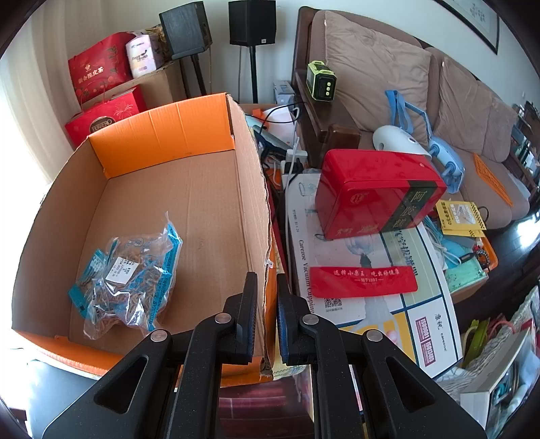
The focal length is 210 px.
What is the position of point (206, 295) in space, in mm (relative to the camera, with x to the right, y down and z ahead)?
(-58, 70, 177)

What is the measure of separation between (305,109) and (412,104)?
47.1 centimetres

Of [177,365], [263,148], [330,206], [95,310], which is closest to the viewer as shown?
[177,365]

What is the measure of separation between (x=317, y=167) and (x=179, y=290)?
0.404 meters

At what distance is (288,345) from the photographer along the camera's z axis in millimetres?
68

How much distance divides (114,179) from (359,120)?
2.588ft

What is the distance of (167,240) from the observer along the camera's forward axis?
17.7cm

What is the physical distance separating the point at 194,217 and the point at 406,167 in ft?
0.974

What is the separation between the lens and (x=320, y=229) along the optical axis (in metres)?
0.325

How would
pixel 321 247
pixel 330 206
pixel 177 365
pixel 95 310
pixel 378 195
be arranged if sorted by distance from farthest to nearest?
pixel 321 247
pixel 330 206
pixel 378 195
pixel 95 310
pixel 177 365

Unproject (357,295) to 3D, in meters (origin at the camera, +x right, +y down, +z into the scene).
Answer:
(0.120, 0.103, 0.254)

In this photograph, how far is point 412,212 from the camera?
0.923 ft

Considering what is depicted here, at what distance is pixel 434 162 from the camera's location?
563 millimetres

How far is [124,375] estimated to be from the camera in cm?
4.1

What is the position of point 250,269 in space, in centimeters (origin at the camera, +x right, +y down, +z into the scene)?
(-1.8, 4.6, 19.0)

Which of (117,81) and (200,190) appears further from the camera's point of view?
(117,81)

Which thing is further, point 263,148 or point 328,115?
point 263,148

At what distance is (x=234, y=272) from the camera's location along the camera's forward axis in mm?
190

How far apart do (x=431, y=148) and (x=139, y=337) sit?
90.4 centimetres

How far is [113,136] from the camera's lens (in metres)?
0.231

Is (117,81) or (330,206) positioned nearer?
(330,206)

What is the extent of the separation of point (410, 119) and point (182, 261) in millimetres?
810

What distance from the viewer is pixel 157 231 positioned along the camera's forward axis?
0.218 metres
